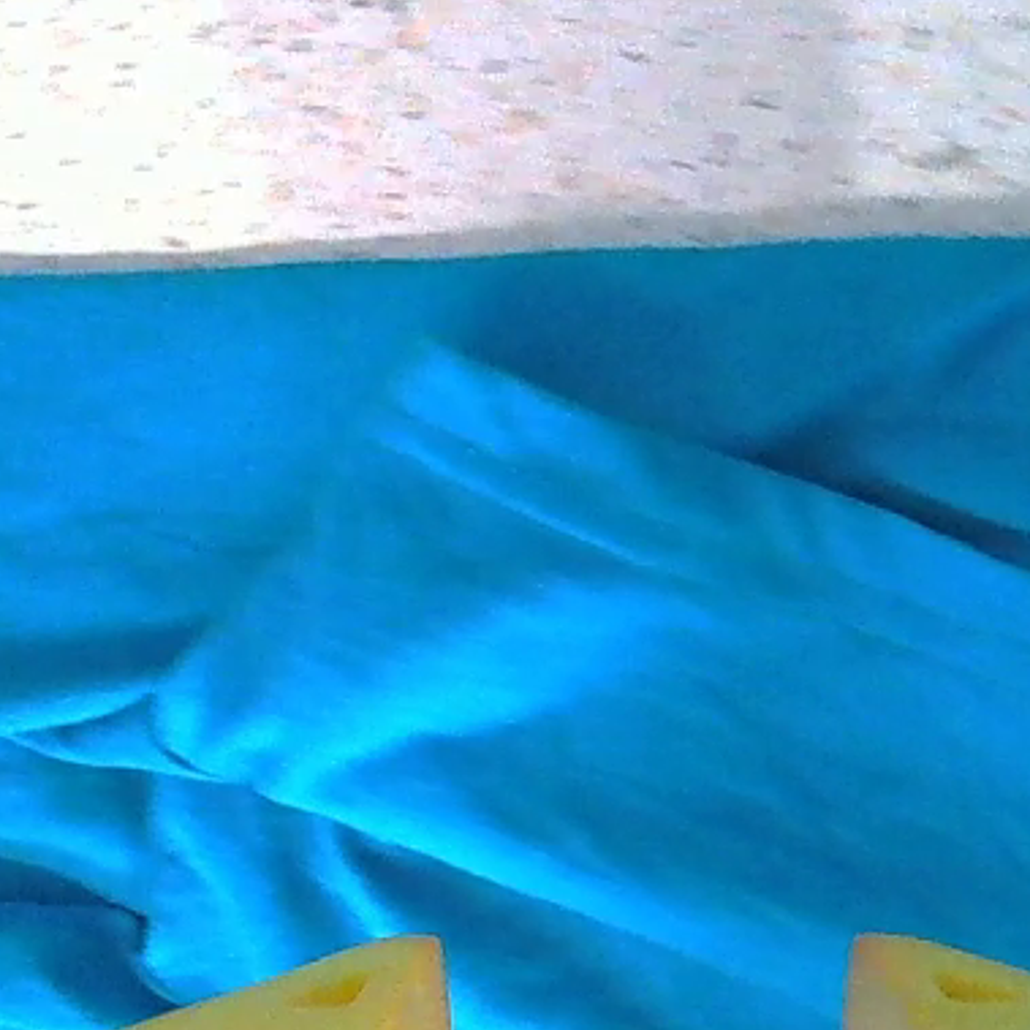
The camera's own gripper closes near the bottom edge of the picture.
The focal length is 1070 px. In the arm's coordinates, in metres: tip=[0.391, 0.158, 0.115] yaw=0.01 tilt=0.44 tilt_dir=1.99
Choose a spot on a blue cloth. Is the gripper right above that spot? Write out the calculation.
Blue cloth: pixel (645, 626)
Spot straight below the gripper: (738, 777)
Gap right in the picture ~ -0.013 m
Gap up in the picture ~ 0.026 m
Picture right, in the arm's axes = (cos(yaw), sin(yaw)) = (cos(0.01), sin(0.01)) = (1.000, 0.010)
Picture up, in the arm's axes = (-sin(yaw), cos(yaw)) = (-0.010, 1.000)
Move = gap right * picture right + gap up * picture up = -0.013 * (1.000, 0.010) + 0.026 * (-0.010, 1.000) = (-0.013, 0.026) m
Goal = tip + move = (0.391, 0.158) + (-0.013, 0.026) = (0.378, 0.184) m
Distance to move = sqrt((-0.013)**2 + 0.026**2) = 0.029 m
Lined up (within 0.02 m)? 0.029 >= 0.02, so no
